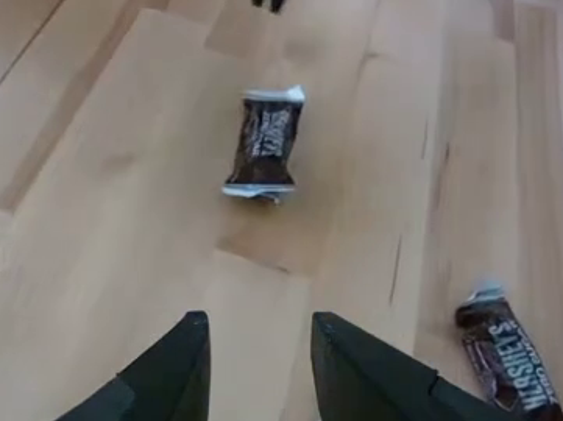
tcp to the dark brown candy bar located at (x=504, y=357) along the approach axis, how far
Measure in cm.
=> Approximately 7.1 centimetres.
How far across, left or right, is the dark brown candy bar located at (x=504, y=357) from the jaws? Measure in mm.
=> It comes to 100 millimetres right.
